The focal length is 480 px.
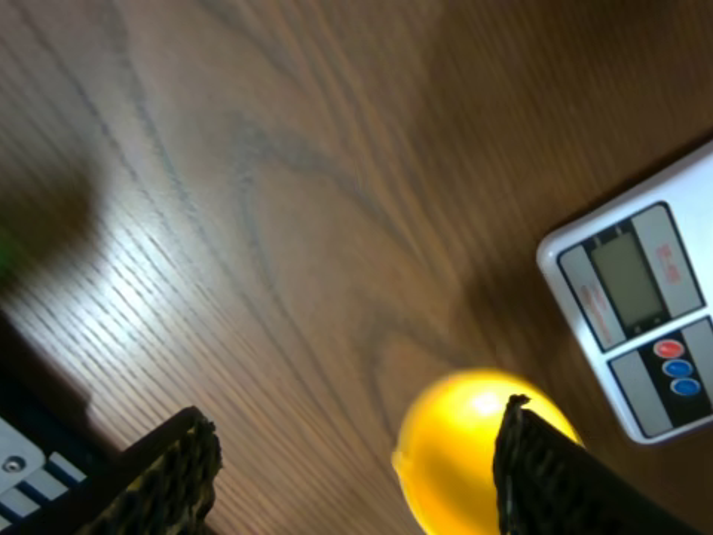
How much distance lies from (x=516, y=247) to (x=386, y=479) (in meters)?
0.159

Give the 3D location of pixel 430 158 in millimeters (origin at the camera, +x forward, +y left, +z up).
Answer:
(224, -34, 51)

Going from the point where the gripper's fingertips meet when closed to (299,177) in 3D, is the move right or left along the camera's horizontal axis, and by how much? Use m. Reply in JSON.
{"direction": "left", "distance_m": 0.025}

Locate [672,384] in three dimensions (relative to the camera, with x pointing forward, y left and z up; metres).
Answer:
(0.262, -0.173, -0.064)

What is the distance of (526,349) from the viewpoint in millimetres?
267

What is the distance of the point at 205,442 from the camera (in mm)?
97

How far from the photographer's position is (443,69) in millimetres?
210

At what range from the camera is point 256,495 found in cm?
28.9

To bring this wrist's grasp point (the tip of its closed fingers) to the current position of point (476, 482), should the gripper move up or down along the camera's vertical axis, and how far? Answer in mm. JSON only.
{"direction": "down", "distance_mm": 51}

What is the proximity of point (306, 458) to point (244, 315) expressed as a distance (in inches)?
3.87

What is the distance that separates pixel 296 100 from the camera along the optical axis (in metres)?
0.210

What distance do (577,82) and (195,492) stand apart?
221 millimetres

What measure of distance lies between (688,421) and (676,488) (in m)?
0.076

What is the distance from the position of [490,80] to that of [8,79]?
8.07 inches

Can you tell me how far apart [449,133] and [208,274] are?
0.133m

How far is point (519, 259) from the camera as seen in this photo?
0.247 m

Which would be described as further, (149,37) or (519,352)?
(519,352)

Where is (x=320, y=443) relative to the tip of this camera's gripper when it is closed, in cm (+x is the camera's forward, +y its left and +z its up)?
(18.3, 2.0, -6.8)

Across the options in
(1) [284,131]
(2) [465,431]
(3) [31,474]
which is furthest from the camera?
(3) [31,474]

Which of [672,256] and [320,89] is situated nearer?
[320,89]

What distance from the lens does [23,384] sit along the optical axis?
0.250 meters

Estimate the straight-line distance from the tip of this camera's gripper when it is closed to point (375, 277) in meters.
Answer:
0.151

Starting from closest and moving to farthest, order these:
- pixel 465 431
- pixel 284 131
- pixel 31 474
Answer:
pixel 465 431 → pixel 284 131 → pixel 31 474

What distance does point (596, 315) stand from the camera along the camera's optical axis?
0.804 feet

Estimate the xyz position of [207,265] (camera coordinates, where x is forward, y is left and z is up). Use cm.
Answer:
(23.4, 7.2, 0.1)

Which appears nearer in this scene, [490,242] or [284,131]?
[284,131]

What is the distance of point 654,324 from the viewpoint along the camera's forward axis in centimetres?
24.6
